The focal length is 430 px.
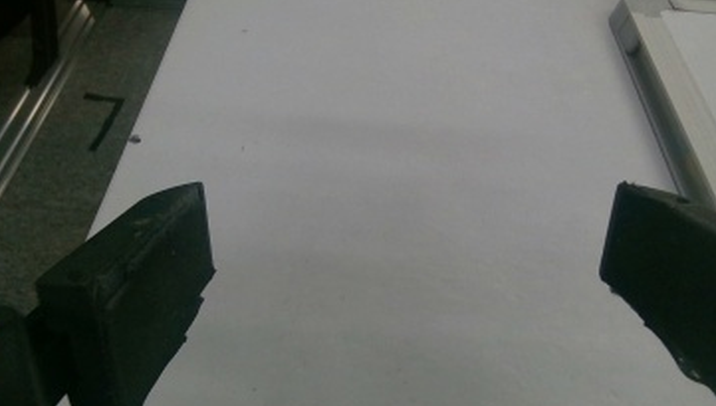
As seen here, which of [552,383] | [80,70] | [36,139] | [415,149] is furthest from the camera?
[80,70]

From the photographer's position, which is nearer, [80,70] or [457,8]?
[457,8]

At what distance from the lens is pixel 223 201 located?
0.141 metres

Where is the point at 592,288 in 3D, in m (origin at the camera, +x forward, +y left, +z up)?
(0.135, -0.074, -0.027)

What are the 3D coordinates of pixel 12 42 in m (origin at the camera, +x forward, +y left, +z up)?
(1.012, 0.818, 0.381)

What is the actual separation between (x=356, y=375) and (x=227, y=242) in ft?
0.181

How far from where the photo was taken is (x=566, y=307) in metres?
0.131

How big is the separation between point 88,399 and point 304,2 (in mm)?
181

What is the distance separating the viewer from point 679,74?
0.176 metres

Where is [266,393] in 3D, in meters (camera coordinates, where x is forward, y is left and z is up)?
(0.113, 0.024, -0.050)

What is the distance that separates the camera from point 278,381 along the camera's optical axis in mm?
115

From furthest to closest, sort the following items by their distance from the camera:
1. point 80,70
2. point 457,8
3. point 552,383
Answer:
point 80,70 → point 457,8 → point 552,383

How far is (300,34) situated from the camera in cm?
18.5

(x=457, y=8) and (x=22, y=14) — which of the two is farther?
(x=22, y=14)

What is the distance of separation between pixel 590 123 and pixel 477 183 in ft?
0.199

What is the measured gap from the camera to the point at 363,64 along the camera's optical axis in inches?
7.02

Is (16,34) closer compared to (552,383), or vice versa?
(552,383)

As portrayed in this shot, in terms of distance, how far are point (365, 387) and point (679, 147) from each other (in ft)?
0.479

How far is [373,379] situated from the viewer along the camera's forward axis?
0.117m

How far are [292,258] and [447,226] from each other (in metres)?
0.051

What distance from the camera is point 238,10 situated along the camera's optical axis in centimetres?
18.9

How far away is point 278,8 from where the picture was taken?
192 mm

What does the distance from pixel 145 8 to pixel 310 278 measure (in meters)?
1.250
